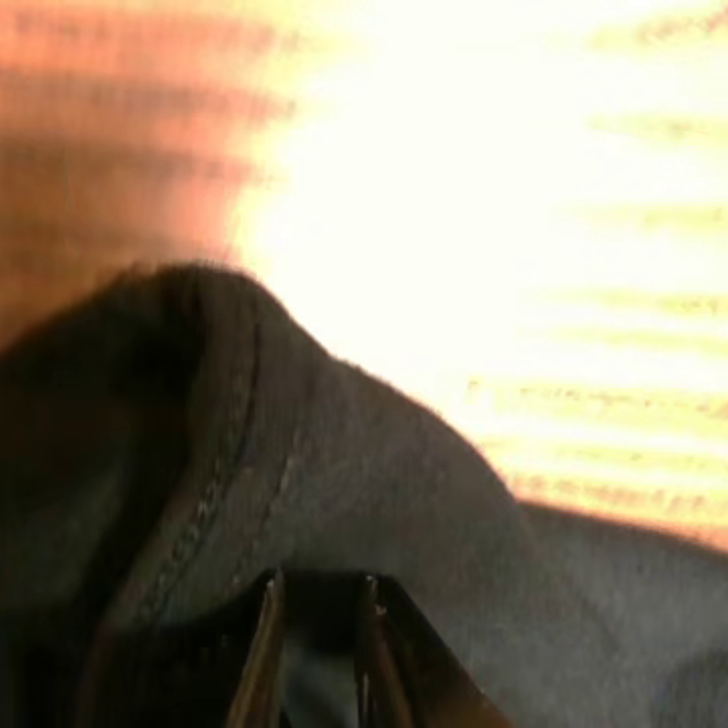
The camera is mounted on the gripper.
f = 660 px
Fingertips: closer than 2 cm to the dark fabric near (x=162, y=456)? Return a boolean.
False
